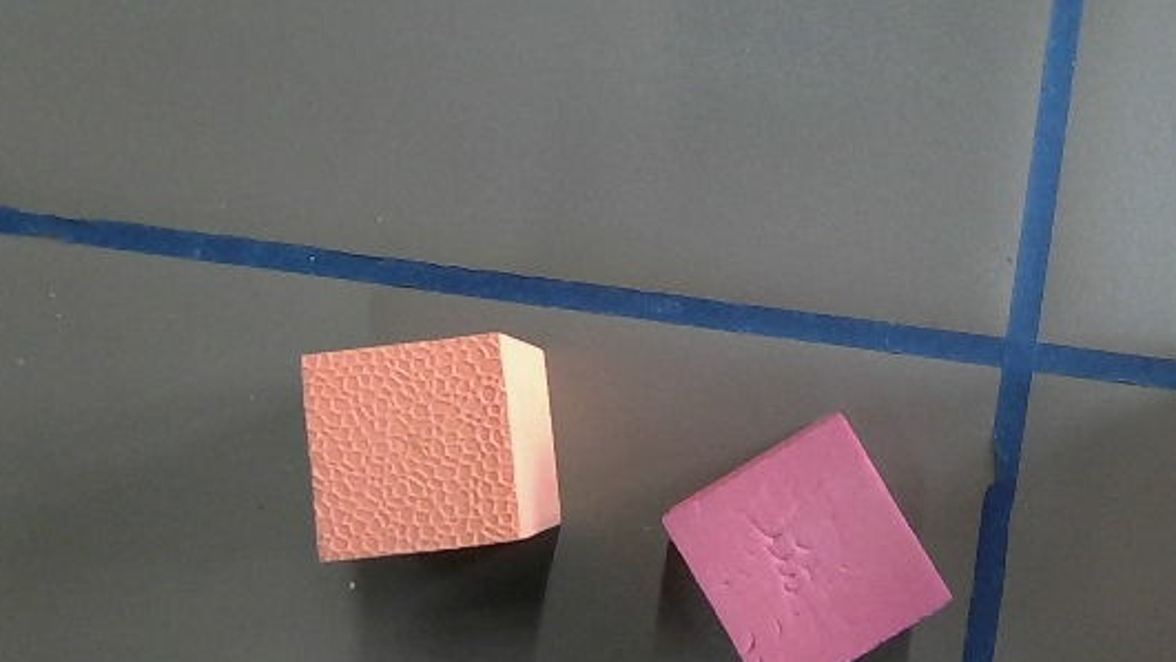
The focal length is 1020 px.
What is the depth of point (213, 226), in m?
0.361
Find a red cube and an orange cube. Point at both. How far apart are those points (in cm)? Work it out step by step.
Red cube: at (809, 561), depth: about 28.7 cm
Orange cube: at (428, 446), depth: about 29.2 cm
Offset across the image: about 11.3 cm
Depth offset = 29.2 - 28.7 = 0.5 cm
Distance = sqrt(offset across the image^2 + depth offset^2) = sqrt(11.3^2 + 0.5^2) = 11.3 cm
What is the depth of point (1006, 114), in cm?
34.5
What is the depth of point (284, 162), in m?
0.360
